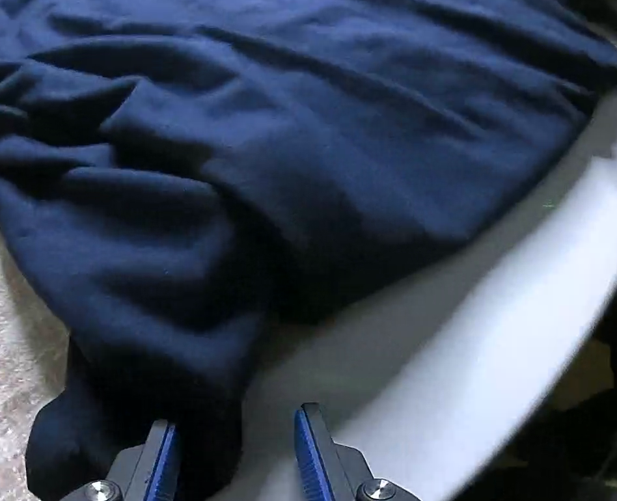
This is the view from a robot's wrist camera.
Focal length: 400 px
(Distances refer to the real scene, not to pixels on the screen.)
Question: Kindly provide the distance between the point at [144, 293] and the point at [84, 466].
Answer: 57 millimetres.

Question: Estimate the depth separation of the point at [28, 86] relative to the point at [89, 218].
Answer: 29 millimetres.

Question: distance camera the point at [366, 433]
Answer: 127 millimetres.

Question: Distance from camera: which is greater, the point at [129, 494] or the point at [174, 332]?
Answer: The point at [174, 332].

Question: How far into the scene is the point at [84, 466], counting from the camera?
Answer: 94 millimetres.

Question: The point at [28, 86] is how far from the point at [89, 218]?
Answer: 100 millimetres.

